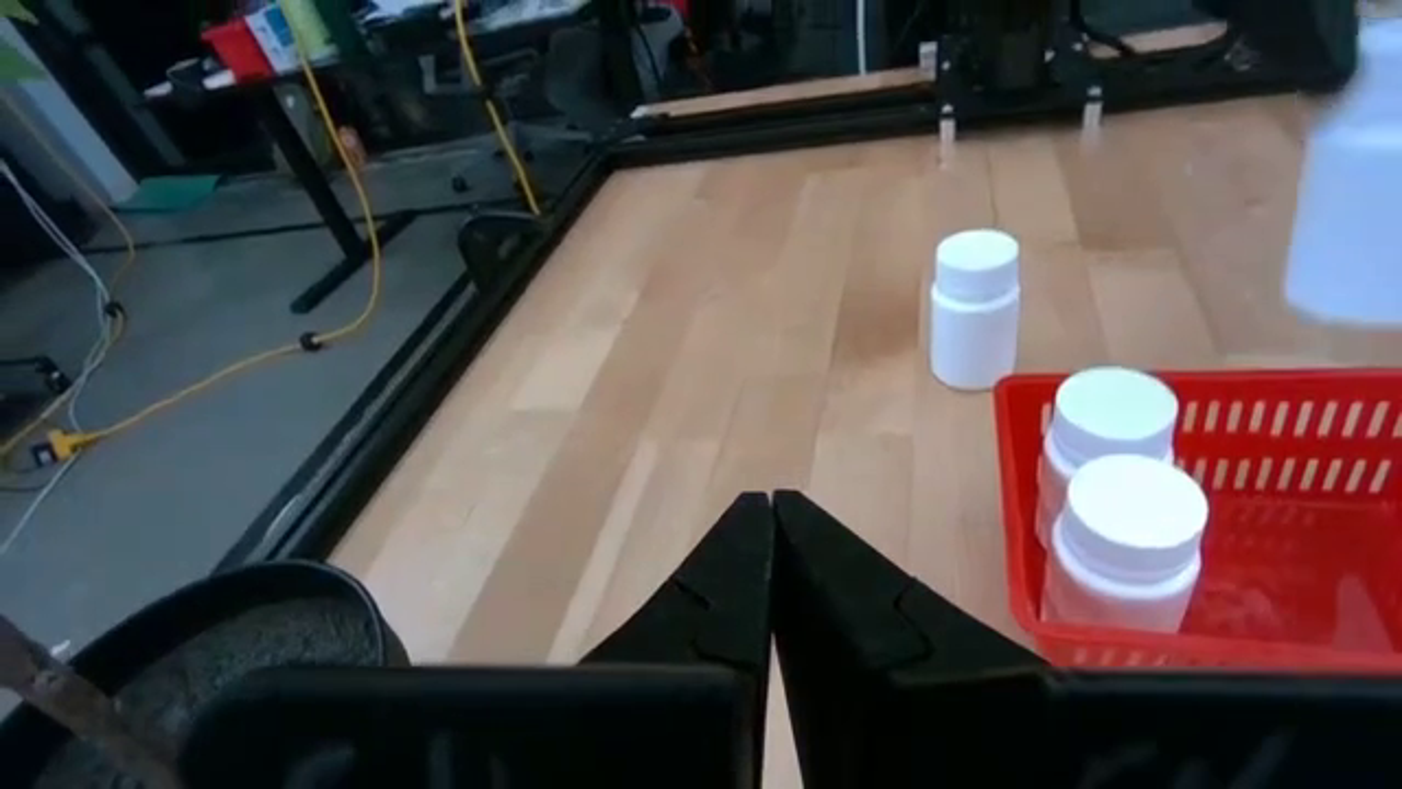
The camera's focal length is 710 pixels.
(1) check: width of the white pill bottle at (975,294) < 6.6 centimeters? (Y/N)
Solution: Y
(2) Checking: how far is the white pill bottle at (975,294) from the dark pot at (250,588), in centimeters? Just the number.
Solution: 29.6
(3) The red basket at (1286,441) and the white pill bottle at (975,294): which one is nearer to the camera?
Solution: red basket
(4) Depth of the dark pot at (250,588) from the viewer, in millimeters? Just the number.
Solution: 220
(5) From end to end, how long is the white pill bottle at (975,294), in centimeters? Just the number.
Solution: 7.4
